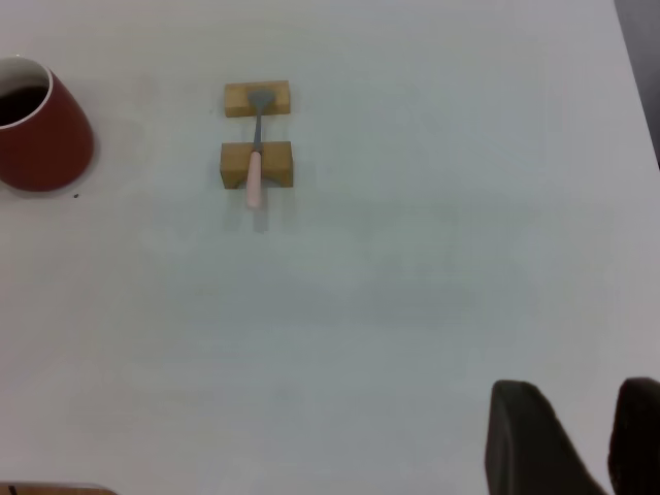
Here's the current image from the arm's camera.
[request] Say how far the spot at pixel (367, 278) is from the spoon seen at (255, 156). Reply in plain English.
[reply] The distance is about 142 mm.
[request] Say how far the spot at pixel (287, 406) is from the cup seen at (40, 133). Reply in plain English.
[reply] The distance is about 292 mm.
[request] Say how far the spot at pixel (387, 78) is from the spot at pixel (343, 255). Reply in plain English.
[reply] The distance is about 202 mm.
